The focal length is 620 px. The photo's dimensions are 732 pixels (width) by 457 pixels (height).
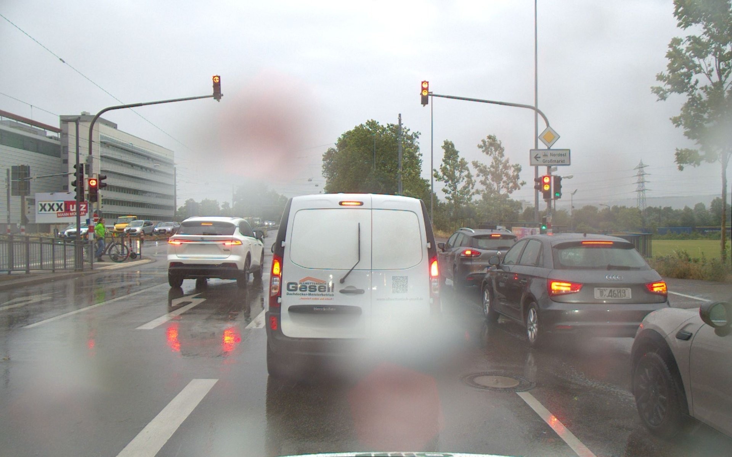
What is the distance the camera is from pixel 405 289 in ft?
18.9

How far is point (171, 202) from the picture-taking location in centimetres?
1411

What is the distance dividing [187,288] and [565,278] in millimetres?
9424

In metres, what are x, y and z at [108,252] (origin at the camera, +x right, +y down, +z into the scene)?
(-10.04, 1.00, 23.45)

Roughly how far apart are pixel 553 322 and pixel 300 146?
12.2 feet

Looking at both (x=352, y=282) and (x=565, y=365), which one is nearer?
(x=352, y=282)

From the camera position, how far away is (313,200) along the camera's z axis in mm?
5819

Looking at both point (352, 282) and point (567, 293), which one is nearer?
point (352, 282)

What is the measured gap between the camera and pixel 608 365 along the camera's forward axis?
7130 millimetres

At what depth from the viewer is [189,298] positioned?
12569 mm

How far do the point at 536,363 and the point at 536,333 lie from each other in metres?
0.57

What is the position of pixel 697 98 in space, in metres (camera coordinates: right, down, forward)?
(8.98, -3.31, 16.97)

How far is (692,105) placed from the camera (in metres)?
17.2

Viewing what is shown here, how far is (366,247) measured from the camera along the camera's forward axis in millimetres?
5759

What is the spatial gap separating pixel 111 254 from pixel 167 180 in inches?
423

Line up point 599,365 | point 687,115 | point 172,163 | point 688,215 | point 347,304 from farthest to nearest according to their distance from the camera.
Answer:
point 688,215 → point 687,115 → point 172,163 → point 599,365 → point 347,304

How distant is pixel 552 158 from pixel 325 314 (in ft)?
62.8

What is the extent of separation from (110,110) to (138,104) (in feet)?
3.47

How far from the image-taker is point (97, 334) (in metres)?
22.5

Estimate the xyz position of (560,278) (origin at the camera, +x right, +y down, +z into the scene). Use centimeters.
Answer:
(231, 63, 754)

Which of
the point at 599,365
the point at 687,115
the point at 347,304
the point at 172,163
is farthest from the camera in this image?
the point at 687,115

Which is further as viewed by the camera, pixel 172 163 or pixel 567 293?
pixel 172 163

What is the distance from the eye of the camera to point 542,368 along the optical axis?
735 cm
